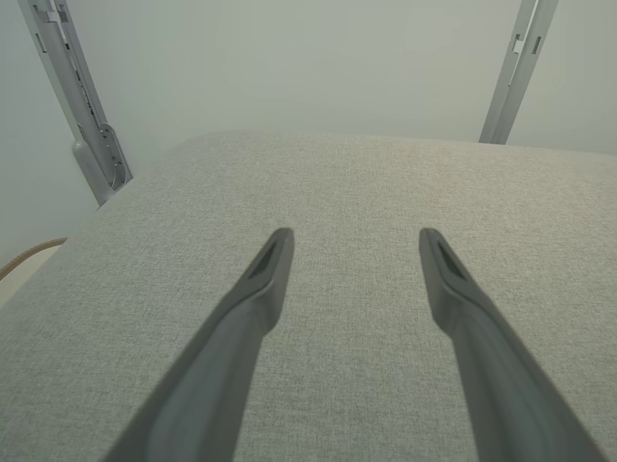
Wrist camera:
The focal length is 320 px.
- Compare the depth of point (221, 335) and point (13, 314). Which is farther?
- Point (13, 314).
- point (384, 43) or point (342, 394) nearer to camera
- Point (342, 394).
- distance point (221, 335) and point (342, 394)
- Around 15.0 cm.
- How far are point (108, 19) and point (234, 45) from each other?
- Around 27.5 cm.
